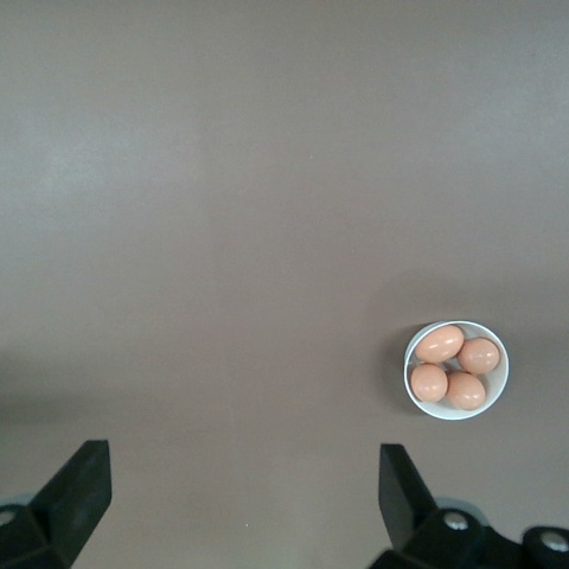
How wide should I open the fingers to get around the egg at 440,344 in cm?
3.5 cm.
What is the distance between the camera and the egg at 440,344 in cm?
52.3 cm.
The egg at 440,344, length end to end in cm?
5.8 cm.
Estimate how far from the lens the white bowl is. Measure in cm.
53.6 cm.
